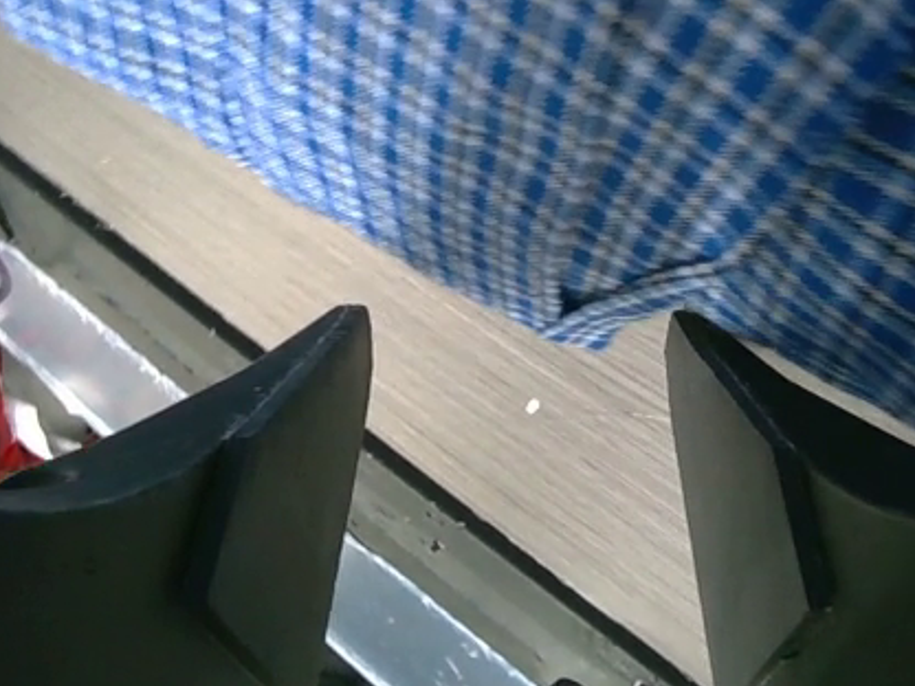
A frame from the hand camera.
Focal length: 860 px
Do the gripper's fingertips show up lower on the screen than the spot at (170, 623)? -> no
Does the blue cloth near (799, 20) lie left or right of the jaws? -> right
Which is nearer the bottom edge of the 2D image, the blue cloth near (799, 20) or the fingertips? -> the fingertips
